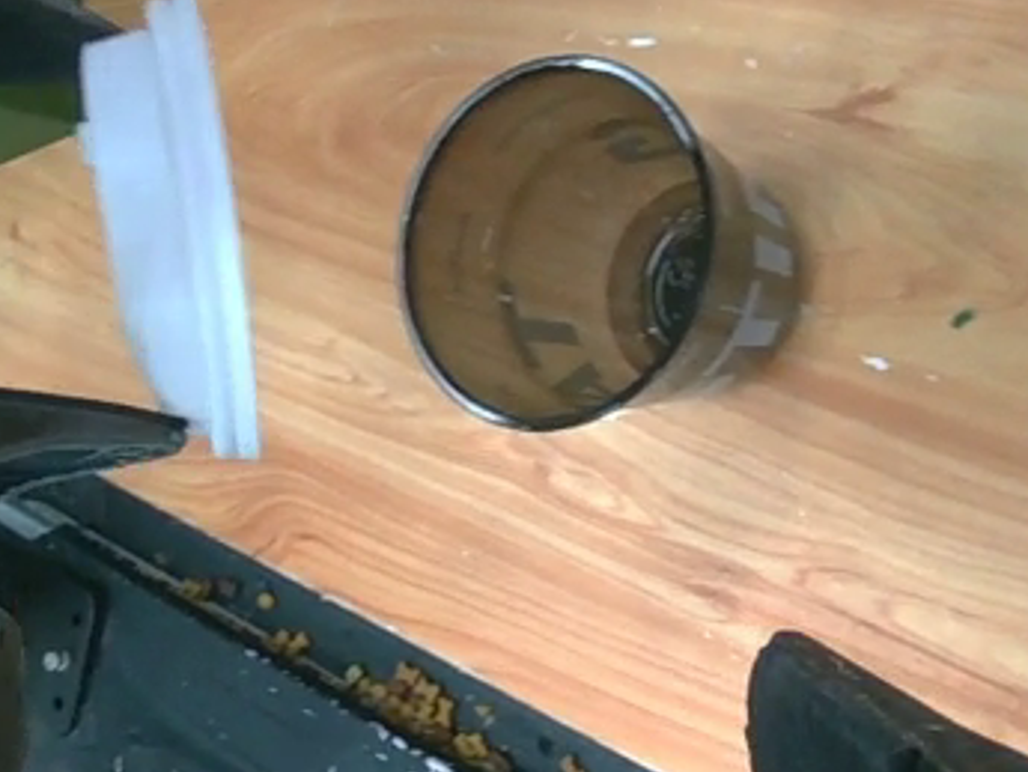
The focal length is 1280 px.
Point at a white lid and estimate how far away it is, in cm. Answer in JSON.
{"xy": [153, 138], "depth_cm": 21.3}
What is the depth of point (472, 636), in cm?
43.5
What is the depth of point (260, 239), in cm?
49.5
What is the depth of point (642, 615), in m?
0.40
